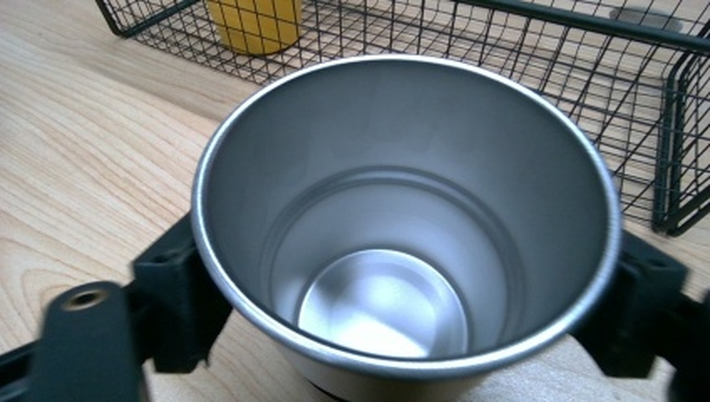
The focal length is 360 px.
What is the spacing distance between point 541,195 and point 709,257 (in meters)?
0.13

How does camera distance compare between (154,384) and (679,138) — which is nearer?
(154,384)

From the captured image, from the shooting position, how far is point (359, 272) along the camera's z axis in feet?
0.40

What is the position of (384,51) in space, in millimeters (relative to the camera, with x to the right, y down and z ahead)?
(22, -108, 259)

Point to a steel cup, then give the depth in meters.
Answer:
[406, 218], 0.114 meters

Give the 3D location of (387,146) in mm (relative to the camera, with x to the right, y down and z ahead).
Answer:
(10, -15, 101)

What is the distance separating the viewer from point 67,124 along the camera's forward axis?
215 millimetres

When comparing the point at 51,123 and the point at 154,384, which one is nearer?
the point at 154,384

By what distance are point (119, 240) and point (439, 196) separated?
0.468 feet

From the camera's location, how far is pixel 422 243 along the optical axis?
0.12 m

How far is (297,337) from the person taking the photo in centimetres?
4.9

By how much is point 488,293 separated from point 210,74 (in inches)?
8.85

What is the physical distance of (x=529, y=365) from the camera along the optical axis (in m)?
0.12

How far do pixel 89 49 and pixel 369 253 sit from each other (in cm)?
28.1

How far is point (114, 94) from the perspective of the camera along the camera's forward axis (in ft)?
0.76

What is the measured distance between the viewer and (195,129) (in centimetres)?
20.8

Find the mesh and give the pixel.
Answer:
[535,51]

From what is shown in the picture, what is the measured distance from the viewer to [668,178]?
0.575ft
